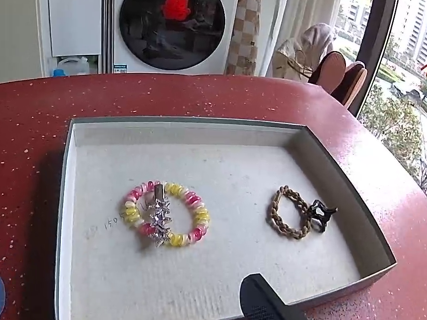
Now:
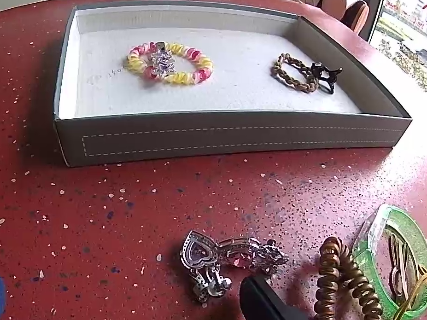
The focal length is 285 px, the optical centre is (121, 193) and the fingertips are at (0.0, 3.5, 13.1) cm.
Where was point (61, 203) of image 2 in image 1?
out of view
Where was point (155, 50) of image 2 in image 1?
[153, 195]
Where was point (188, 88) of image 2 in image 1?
[183, 251]
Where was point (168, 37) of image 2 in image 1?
[168, 165]
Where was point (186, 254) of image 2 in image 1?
out of view
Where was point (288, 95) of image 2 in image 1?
[279, 246]
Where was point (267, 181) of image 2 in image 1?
out of view
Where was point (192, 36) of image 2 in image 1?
[192, 160]
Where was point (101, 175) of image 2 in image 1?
out of view
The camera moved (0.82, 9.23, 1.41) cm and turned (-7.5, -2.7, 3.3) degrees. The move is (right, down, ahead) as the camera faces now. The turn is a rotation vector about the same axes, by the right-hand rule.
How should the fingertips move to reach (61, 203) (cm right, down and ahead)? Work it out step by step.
In image 1: out of view, so can't triangulate
Estimated depth: about 15.0 cm
Right of the camera = (x - centre x) * depth / focal length = (61 - 121) * 15.0 / 285 = -3.2 cm
Down from the camera = (y - centre y) * depth / focal length = (203 - 193) * 15.0 / 285 = 0.5 cm
Offset = (right, down, depth) - fingertips = (-3.2, 0.5, 15.0) - (0.0, 3.5, 13.1) = (-3.2, -3.0, 1.9) cm
If I closed now, would that point be between the fingertips? no
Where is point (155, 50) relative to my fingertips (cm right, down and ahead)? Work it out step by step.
In image 1: (153, 195)
Lens distortion: too large to triangulate
Estimated depth: about 22.8 cm
Right of the camera: about 3.0 cm
Down from the camera: about -12.6 cm
Offset = (right, down, depth) - fingertips = (3.0, -12.6, 22.8) - (0.0, 3.5, 13.1) = (3.0, -16.1, 9.7) cm
If I closed now, would that point be between the fingertips? no
